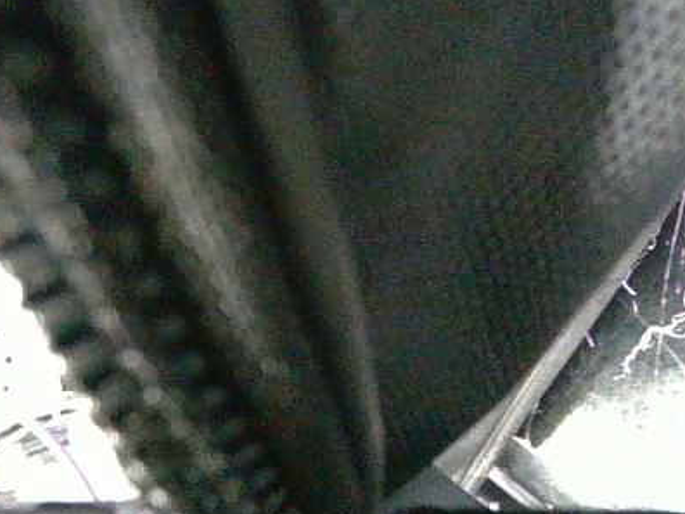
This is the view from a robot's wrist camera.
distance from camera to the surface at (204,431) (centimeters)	6.2
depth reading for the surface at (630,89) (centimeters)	10.1
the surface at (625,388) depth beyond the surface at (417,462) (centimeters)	15.4
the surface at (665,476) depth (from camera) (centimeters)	23.7
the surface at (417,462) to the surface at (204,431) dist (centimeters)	3.8
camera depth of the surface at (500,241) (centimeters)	9.8
